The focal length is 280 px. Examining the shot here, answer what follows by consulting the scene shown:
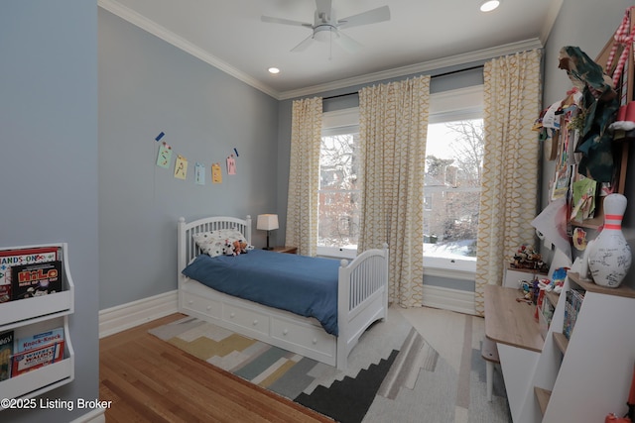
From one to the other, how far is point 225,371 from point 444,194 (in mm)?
3000

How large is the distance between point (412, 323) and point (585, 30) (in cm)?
266

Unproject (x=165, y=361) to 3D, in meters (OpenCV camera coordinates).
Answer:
(-1.17, 1.15, 2.12)

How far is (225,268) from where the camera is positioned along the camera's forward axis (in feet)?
8.77

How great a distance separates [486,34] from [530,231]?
2.05m

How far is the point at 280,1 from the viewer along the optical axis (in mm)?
2383

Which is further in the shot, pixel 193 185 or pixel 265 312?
pixel 193 185

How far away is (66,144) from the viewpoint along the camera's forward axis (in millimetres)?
1326

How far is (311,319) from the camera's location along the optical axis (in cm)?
215

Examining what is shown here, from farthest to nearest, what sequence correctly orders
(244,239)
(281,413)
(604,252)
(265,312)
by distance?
(244,239) > (265,312) > (281,413) > (604,252)

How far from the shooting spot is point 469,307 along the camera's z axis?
318cm

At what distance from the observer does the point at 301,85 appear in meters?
4.13

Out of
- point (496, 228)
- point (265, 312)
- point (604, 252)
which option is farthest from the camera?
point (496, 228)

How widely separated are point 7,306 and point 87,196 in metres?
0.55

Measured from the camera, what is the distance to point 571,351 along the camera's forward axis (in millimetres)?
1060

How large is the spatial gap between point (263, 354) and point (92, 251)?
1448 mm

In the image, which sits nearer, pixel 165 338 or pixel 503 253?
pixel 165 338

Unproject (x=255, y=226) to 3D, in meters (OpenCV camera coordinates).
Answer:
(-0.93, 0.22, 4.14)

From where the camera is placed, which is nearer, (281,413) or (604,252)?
(604,252)

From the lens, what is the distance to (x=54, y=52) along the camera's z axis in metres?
1.27

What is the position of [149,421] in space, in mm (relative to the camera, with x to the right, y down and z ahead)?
(-941, 1177, 1544)

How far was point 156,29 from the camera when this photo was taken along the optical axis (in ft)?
9.06

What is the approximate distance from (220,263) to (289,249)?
1.35 m
